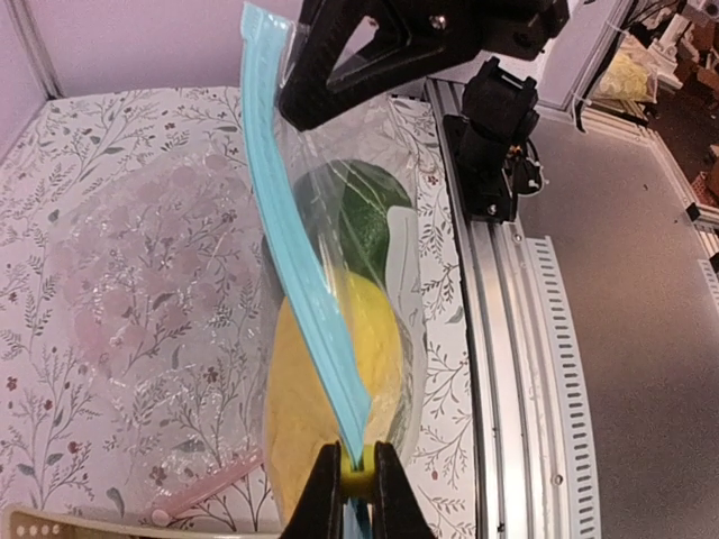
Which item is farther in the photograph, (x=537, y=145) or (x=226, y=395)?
(x=537, y=145)

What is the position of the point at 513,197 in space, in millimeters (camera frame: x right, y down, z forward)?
(204, -87, 461)

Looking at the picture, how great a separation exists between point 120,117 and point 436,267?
20.41 inches

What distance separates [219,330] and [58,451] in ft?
0.68

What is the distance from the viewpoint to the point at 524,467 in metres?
0.30

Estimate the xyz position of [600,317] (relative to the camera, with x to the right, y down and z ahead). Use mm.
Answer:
(291, 63, 389)

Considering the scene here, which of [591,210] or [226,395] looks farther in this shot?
[591,210]

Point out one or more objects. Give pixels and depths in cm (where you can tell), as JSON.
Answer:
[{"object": "zipper", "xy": [301, 281], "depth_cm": 9.3}, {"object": "corn", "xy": [301, 428]}]

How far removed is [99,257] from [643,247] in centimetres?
72.0

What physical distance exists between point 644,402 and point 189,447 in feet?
1.57

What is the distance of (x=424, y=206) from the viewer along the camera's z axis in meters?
0.45

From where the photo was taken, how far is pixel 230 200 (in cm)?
42.3

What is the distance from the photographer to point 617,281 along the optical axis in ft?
1.38

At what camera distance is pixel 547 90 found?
0.60 metres

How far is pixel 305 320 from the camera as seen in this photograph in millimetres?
90

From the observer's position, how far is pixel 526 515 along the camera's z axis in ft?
0.90

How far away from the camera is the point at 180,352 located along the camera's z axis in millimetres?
326

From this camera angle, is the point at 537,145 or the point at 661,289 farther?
the point at 537,145
